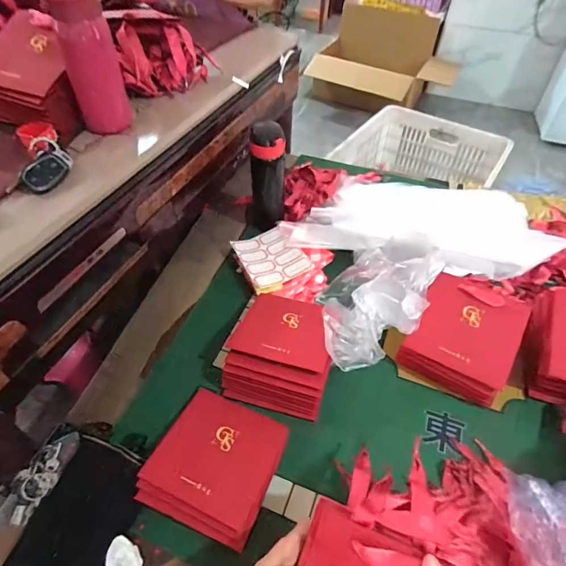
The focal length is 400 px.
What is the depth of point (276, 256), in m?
0.73
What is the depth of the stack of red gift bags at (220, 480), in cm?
50.3
